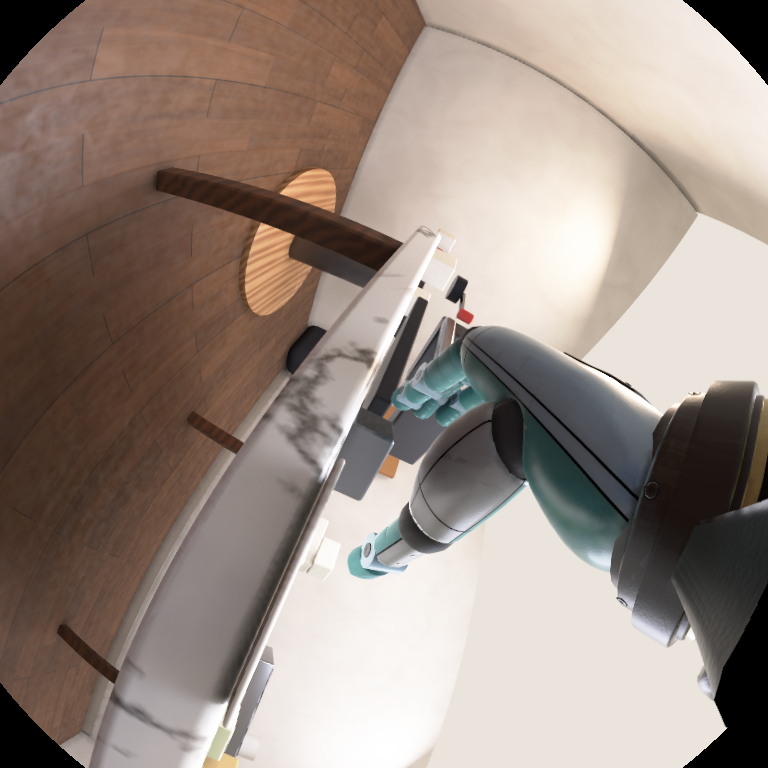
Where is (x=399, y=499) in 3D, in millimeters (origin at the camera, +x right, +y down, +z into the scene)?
(126, 942, 2263)

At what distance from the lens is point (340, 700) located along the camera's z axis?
1074 millimetres

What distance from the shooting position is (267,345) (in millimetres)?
1972

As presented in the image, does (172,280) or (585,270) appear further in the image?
(585,270)

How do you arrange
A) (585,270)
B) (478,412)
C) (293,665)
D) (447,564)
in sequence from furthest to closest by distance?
(447,564) > (585,270) > (293,665) > (478,412)

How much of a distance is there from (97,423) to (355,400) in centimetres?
102.4

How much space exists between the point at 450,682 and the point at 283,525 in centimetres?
251.9

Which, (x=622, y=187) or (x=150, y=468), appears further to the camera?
(x=622, y=187)

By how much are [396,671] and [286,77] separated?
315.0 centimetres

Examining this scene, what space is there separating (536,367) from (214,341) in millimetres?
1453

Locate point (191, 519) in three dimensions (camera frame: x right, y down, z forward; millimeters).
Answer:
(-1302, 917, 1537)

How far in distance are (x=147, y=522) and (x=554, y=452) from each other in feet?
6.029

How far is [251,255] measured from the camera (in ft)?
3.597

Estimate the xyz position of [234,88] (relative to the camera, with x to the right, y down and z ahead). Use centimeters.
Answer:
(-43.0, -85.0, 45.0)

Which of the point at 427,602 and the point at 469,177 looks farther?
the point at 427,602

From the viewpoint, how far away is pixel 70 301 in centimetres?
39.1

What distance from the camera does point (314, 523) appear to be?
103 millimetres

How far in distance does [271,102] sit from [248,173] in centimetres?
28.7

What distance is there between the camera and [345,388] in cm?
18.7

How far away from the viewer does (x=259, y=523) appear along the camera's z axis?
11.6 cm

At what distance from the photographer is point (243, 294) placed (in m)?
1.253

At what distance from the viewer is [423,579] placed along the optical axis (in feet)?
6.137

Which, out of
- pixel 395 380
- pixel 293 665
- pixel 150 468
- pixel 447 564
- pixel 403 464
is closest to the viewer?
pixel 395 380
